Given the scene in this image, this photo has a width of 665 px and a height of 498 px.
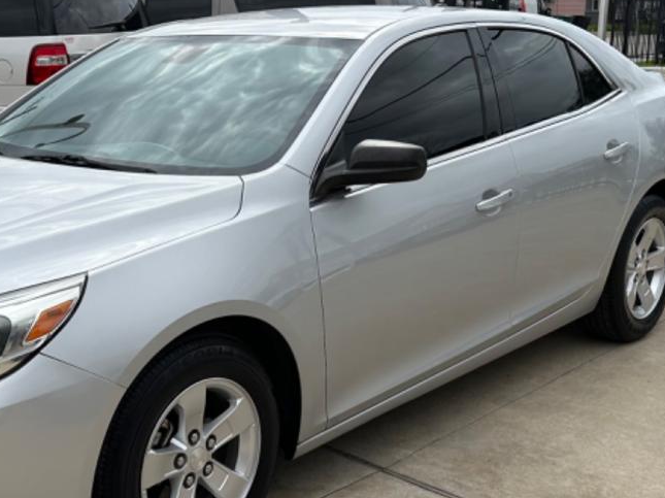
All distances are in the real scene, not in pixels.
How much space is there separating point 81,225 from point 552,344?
9.60 ft

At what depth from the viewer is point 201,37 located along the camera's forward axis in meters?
4.08

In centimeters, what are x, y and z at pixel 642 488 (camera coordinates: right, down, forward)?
(100, 78, 369)

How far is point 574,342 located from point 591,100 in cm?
115

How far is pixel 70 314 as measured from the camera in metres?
2.52

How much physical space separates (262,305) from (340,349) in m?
0.43

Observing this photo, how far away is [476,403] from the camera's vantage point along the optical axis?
4.39m

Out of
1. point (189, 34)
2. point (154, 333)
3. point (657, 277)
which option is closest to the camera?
point (154, 333)

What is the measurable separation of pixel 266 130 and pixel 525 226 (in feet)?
3.89

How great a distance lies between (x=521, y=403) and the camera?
4.41 metres

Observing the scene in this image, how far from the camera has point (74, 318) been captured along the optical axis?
2521 mm

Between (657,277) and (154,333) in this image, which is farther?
(657,277)

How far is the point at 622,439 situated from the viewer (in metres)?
4.08

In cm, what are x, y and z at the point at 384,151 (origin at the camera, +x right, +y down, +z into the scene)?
(15, -29, 322)

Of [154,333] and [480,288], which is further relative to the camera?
[480,288]

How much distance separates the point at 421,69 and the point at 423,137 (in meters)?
0.28

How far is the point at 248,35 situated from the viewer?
156 inches

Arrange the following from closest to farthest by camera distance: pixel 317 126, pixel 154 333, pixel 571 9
pixel 154 333 < pixel 317 126 < pixel 571 9

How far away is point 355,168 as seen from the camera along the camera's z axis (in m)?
3.26

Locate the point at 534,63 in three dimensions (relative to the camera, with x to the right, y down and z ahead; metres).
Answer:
(0.80, -0.75, 4.50)

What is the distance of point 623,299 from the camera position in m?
4.98

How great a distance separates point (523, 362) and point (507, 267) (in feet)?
3.24
